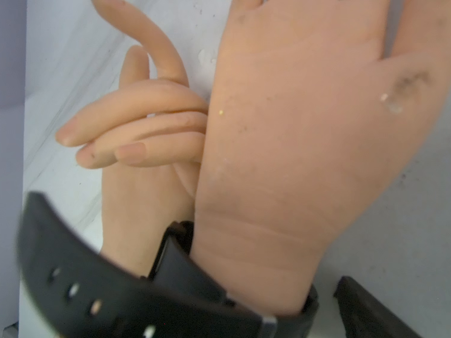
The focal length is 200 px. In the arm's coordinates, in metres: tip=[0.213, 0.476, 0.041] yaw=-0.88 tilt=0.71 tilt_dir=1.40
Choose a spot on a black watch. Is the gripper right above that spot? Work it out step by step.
Black watch: pixel (136, 310)
Going straight down, the gripper lands at: (264, 270)
Offset right in the picture ≈ 0.005 m (as if seen from straight overhead; perspective puts the point's pixel left of the landing spot)
Offset up in the picture ≈ 0.019 m (as if seen from straight overhead; perspective puts the point's pixel below the landing spot)
Picture right, in the arm's axes = (cos(yaw), sin(yaw)) = (cos(-0.88), sin(-0.88)) = (0.637, -0.771)
Picture up, in the arm's axes = (-sin(yaw), cos(yaw)) = (0.771, 0.637)
Move = offset right · picture right + offset up · picture up = 0.005 · (0.637, -0.771) + 0.019 · (0.771, 0.637) = (0.018, 0.008) m
Target = tip + move = (0.213, 0.476) + (0.018, 0.008) = (0.231, 0.484) m
Length of the move = √(0.018² + 0.008²) = 0.01970 m
Lined up (within 0.02 m)? 0.01970 < 0.02, so yes
